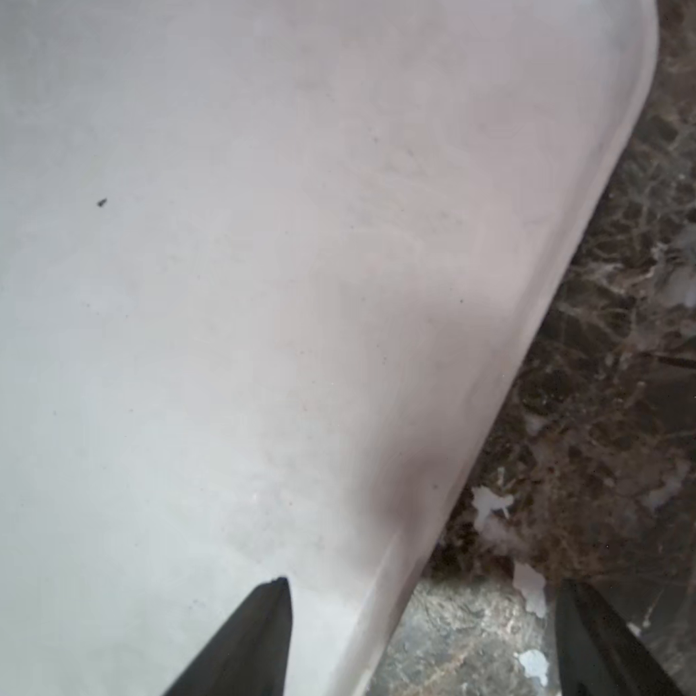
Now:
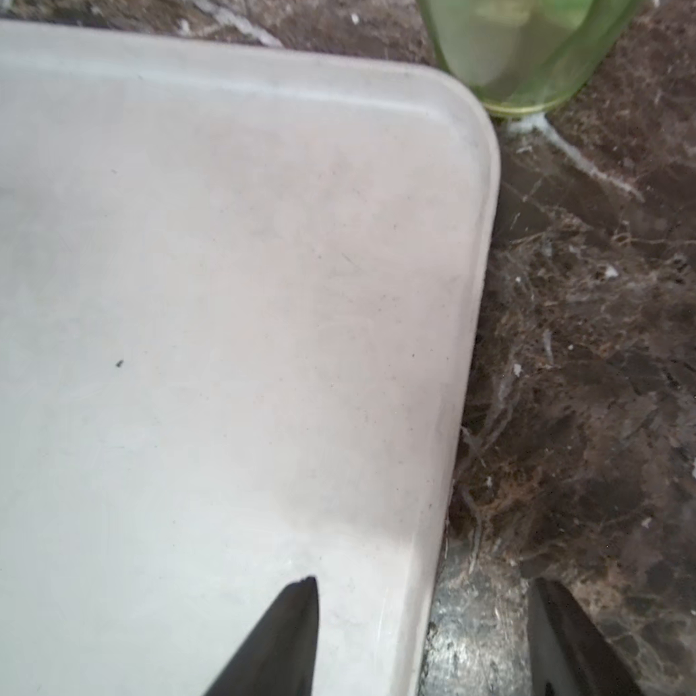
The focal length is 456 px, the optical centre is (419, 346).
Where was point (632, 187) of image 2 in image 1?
out of view
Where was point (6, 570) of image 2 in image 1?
[139, 508]
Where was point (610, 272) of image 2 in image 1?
out of view
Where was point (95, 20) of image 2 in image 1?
out of view
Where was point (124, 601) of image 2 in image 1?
[290, 565]
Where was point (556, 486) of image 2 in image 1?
out of view
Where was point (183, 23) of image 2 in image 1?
out of view
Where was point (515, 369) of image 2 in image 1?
out of view
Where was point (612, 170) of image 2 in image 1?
out of view
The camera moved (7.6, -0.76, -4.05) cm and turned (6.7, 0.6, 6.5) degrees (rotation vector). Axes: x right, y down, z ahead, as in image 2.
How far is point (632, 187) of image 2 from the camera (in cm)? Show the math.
Same point in image 1: out of view, so can't triangulate
Estimated depth ≈ 15.9 cm
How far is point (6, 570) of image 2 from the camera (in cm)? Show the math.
Same point in image 1: (139, 508)
Lens distortion: small, but non-square pixels can throw off triangulation
Estimated depth ≈ 17.1 cm
